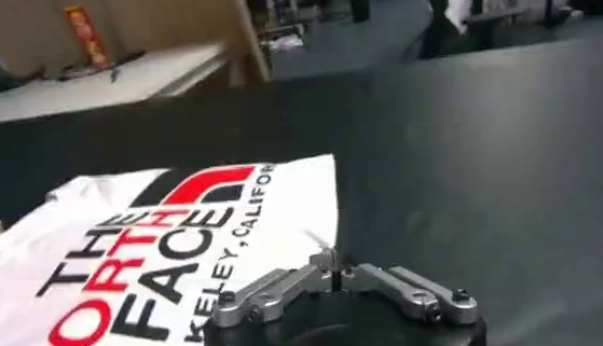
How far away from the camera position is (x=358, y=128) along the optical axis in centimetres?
37.5

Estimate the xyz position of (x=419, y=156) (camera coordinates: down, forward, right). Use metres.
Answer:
(-0.014, 0.300, 0.102)

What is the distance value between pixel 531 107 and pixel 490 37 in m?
1.09

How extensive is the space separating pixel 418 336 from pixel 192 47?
1.29 metres

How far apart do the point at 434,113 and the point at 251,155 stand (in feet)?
0.65

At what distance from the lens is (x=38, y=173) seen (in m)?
0.50

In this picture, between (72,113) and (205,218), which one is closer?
(205,218)

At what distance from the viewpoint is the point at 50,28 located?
5.130ft

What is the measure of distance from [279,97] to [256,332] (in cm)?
43.5

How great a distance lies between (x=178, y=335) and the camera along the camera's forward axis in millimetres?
184

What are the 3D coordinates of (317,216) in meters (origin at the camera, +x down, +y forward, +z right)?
(0.030, 0.244, 0.011)

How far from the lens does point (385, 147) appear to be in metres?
0.33

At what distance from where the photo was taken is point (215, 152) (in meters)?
0.42

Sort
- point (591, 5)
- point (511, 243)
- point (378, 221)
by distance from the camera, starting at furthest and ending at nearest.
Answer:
point (591, 5)
point (378, 221)
point (511, 243)

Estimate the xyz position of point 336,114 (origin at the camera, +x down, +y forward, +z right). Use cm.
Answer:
(-7.0, 42.1, 4.2)

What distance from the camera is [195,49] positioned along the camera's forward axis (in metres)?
1.19

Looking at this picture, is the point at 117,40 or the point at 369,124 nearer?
the point at 369,124

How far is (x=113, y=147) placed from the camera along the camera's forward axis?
52.1 cm

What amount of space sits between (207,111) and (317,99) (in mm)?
183

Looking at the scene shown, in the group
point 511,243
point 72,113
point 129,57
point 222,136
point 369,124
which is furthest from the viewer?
point 129,57

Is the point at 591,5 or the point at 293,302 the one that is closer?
the point at 293,302

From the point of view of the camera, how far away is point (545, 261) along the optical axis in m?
0.18

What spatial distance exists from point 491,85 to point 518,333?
300 millimetres
